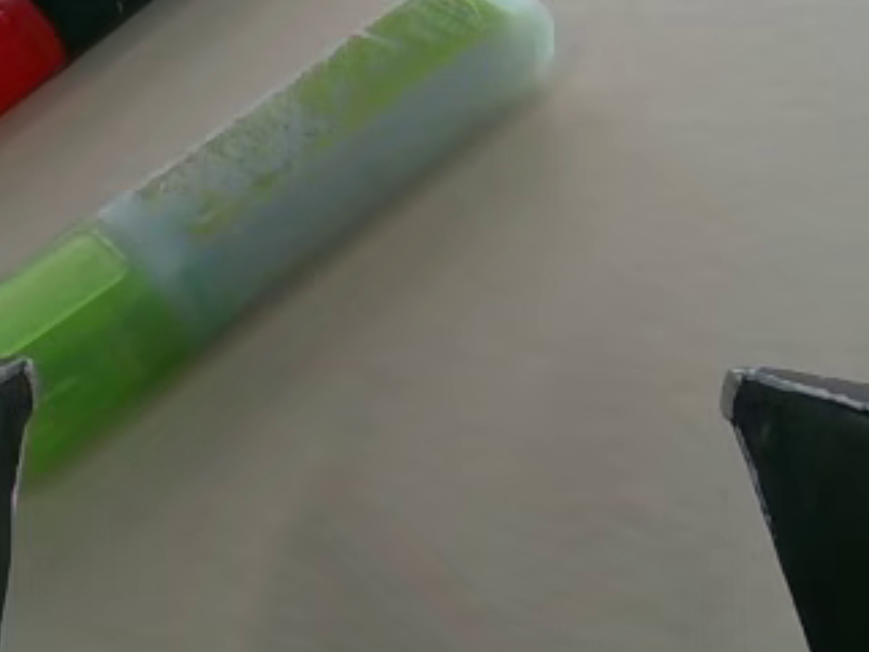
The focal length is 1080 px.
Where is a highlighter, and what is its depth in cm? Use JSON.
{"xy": [118, 302], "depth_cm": 15.0}
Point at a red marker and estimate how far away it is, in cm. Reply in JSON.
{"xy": [33, 25], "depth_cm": 19.5}
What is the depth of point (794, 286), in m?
0.14
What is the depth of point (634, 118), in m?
0.16
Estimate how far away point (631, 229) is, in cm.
14.8
